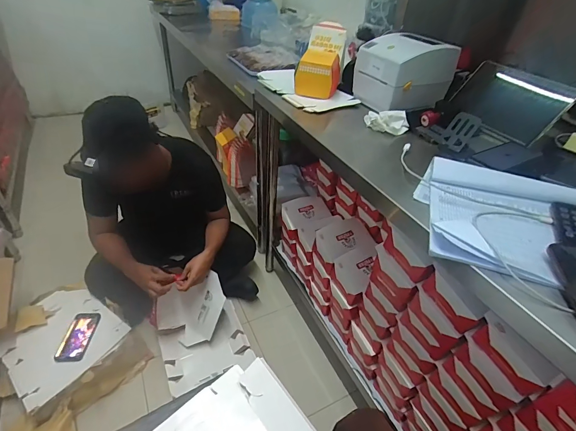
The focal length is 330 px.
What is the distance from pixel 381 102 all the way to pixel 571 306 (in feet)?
2.010

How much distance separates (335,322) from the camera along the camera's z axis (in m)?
1.071

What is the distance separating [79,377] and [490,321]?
107.2 centimetres

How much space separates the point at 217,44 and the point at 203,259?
5.095 ft

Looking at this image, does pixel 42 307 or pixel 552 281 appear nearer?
pixel 552 281

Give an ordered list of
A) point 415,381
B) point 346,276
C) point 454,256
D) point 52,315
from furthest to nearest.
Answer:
1. point 52,315
2. point 346,276
3. point 415,381
4. point 454,256

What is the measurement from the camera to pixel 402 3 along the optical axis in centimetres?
101.7

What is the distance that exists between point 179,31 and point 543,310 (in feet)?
7.728

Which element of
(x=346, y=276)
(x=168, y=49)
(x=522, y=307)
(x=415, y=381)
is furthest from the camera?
(x=168, y=49)

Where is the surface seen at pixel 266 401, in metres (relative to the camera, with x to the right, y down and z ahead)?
(-0.035, 0.305, 0.536)

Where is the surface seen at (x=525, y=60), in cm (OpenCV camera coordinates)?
(72.3, -47.3, 100.0)

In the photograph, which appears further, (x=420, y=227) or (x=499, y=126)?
(x=499, y=126)

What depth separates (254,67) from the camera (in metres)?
1.152

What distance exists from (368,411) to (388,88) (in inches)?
28.19

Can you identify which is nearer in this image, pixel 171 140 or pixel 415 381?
pixel 415 381

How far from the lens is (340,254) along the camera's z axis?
952 mm

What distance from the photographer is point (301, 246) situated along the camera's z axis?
115.2 centimetres

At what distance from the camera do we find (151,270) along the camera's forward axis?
111.4cm

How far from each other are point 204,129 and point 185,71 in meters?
0.732

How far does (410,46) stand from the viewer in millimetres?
806

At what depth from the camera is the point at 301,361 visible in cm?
117.9

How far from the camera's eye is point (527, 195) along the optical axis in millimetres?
582

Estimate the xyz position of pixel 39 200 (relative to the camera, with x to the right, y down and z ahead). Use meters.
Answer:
(-1.336, -0.079, 1.767)
